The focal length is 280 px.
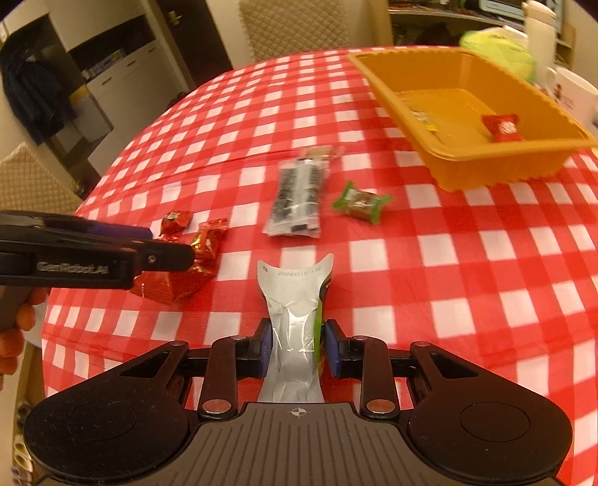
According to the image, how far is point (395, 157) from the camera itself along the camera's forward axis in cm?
26.0

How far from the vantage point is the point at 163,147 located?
41.1cm

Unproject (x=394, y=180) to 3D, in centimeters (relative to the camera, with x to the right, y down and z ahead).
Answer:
(8.9, -7.3, 24.3)

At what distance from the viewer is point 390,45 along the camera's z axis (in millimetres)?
768

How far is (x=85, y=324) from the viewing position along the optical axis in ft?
0.785

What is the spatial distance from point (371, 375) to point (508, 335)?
0.144 metres

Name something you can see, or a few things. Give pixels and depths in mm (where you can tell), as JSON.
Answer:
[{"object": "orange tray", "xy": [486, 164]}, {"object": "green-wrapped candy", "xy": [360, 202], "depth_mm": 222}, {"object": "red candy", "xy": [501, 126], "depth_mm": 218}]

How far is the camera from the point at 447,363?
75 millimetres

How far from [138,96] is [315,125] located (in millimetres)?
2588

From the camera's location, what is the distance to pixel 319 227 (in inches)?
9.19

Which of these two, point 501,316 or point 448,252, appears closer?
point 501,316

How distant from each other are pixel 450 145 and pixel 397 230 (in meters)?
0.141

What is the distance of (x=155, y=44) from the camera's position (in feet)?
6.525

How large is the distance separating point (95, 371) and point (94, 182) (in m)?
2.181

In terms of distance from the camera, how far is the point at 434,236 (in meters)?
0.203

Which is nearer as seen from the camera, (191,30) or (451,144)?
(451,144)

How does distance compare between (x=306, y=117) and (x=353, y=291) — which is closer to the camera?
(x=353, y=291)

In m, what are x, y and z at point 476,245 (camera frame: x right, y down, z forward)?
(0.140, -0.010, 0.189)
